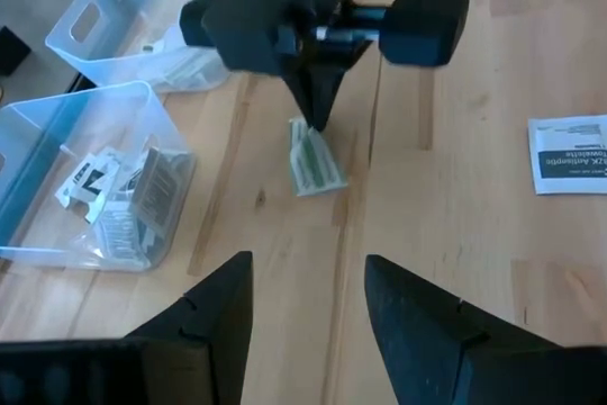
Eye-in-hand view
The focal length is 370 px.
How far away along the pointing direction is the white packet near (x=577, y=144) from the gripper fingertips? About 13 centimeters along the axis.
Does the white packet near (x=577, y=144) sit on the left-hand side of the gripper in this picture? No.
